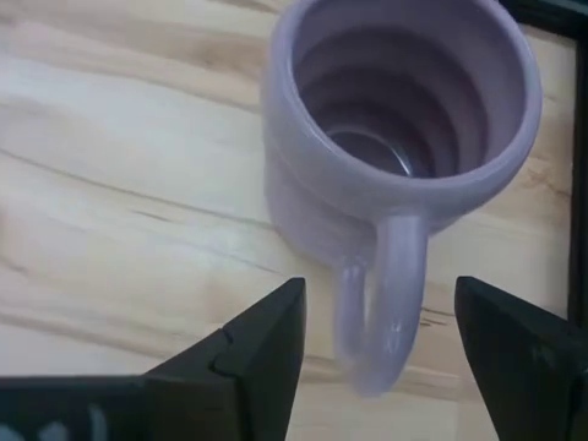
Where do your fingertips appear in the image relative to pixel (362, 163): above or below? In the image, the fingertips are below pixel (362, 163).
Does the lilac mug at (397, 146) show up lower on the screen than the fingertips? No.
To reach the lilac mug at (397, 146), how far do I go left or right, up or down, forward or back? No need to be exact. Move 17 mm to the right, 21 mm up and 108 mm forward.
